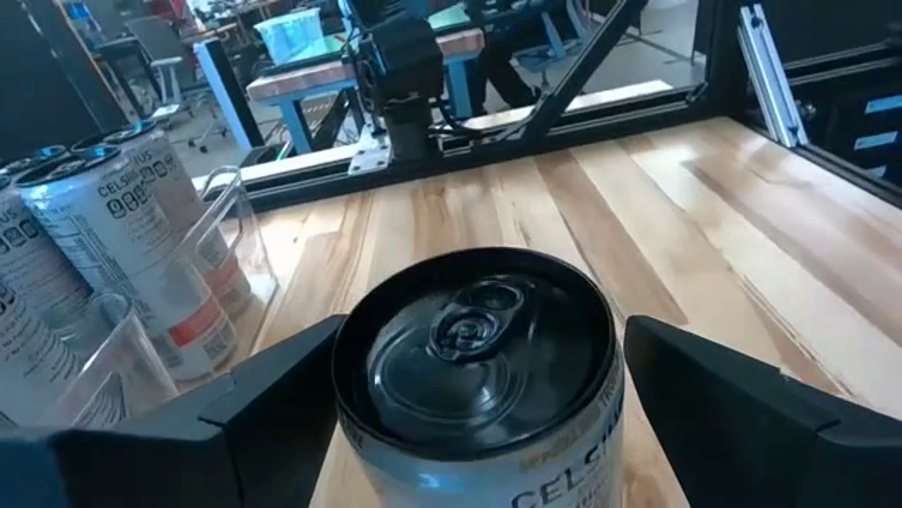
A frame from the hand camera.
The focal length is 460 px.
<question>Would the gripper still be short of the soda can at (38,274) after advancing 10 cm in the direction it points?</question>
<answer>Yes.</answer>
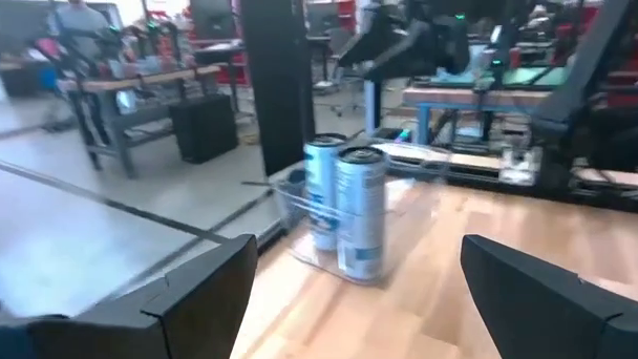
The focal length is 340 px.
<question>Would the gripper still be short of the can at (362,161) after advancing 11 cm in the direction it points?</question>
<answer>Yes.</answer>
